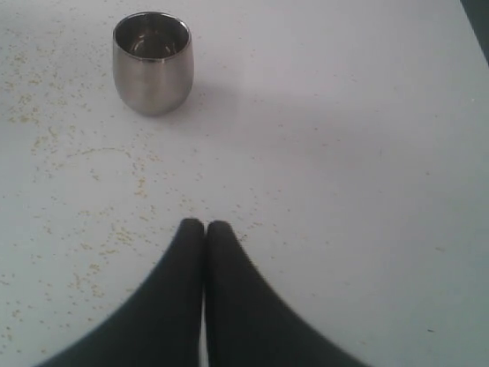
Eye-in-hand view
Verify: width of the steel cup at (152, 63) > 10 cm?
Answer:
nope
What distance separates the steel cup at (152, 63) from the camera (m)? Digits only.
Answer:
0.356
